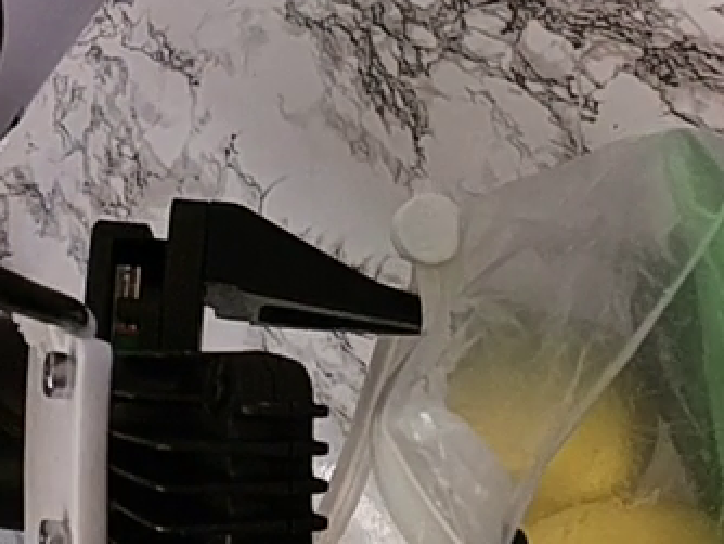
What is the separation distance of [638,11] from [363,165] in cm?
16.2

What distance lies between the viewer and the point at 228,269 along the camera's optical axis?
174 mm

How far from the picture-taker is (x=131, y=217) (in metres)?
0.485

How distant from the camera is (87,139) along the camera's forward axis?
54.0 cm

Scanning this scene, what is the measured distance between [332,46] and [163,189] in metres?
0.145

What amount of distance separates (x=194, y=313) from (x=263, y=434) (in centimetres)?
7.3

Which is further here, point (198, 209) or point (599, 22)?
point (599, 22)

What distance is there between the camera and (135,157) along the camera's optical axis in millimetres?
500

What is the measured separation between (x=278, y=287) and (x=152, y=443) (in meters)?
0.082

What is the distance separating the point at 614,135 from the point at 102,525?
0.925 ft

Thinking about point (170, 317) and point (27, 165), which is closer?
point (170, 317)

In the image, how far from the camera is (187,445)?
0.321ft

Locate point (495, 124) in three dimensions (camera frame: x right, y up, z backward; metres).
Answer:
(0.065, 0.072, -0.354)

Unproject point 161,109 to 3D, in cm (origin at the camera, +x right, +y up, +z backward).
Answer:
(-14.1, 11.0, -50.0)

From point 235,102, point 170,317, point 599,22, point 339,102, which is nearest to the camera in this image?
point 170,317

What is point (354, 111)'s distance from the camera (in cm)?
40.4

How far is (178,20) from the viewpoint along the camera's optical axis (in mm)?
520

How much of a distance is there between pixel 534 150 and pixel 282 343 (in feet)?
0.530

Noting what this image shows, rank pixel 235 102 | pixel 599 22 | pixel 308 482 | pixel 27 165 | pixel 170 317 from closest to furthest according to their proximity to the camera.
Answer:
pixel 308 482 < pixel 170 317 < pixel 599 22 < pixel 235 102 < pixel 27 165

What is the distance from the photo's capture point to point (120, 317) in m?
0.170

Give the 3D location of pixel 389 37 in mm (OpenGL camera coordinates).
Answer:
(14, 131, -405)

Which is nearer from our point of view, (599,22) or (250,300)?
(250,300)

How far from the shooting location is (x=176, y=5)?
527 millimetres
